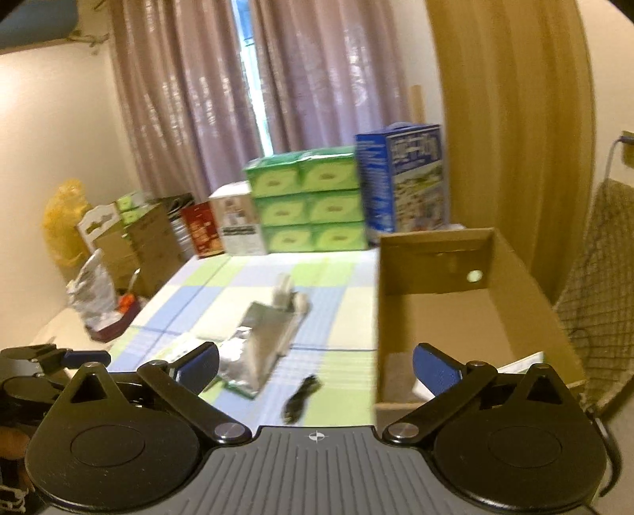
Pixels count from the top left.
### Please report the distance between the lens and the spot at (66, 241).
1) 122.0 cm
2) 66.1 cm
1

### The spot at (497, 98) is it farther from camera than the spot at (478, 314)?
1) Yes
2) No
1

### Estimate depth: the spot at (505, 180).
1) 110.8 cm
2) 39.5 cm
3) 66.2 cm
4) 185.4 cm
3

